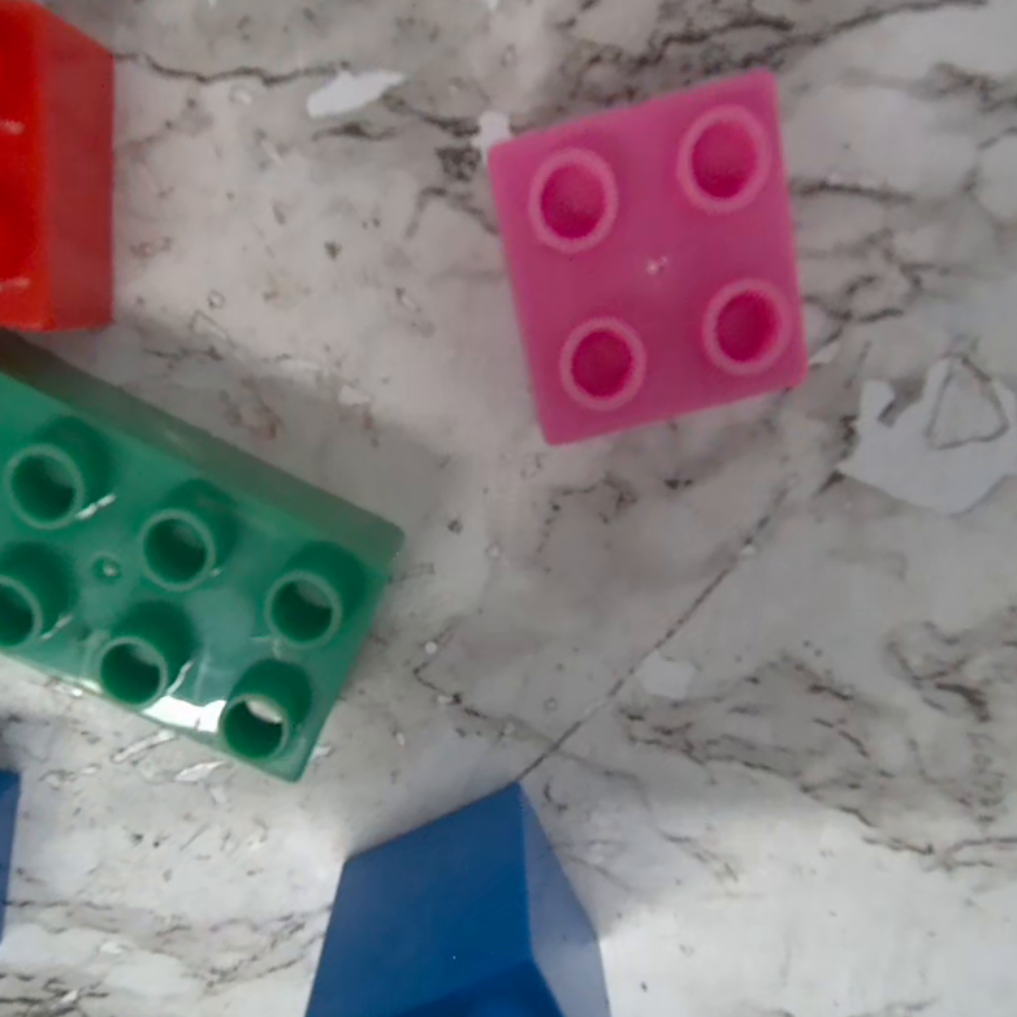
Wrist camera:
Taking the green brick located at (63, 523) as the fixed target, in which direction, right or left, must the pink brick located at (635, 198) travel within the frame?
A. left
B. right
A.
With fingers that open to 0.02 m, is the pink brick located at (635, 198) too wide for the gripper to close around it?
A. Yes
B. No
A.
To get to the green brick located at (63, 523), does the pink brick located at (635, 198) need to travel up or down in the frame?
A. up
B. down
B.
